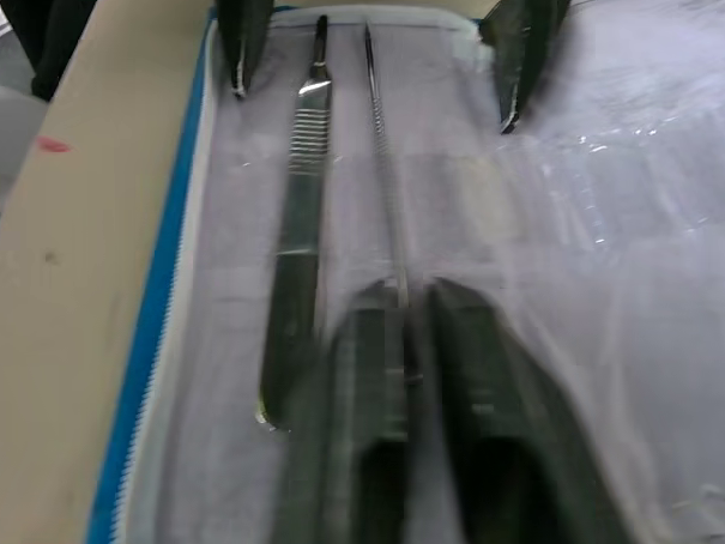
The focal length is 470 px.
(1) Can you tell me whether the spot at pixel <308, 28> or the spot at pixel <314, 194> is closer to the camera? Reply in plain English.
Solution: Between the spot at pixel <308, 28> and the spot at pixel <314, 194>, the one more in the foreground is the spot at pixel <314, 194>.
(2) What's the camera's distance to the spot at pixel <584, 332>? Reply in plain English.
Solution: The camera depth at the spot at pixel <584, 332> is 10 centimetres.
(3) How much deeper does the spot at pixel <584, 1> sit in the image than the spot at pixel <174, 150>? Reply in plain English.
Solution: With the spot at pixel <174, 150> set to zero depth, the spot at pixel <584, 1> sits at 3 centimetres.
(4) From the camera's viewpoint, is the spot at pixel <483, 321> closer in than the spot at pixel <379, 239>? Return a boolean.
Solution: True
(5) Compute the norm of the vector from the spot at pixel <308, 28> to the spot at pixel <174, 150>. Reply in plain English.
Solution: The spot at pixel <308, 28> and the spot at pixel <174, 150> sit about 6 centimetres from each other.
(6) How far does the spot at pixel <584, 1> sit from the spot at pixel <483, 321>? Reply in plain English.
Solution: Measured point to point, the spot at pixel <483, 321> and the spot at pixel <584, 1> are 13 centimetres apart.
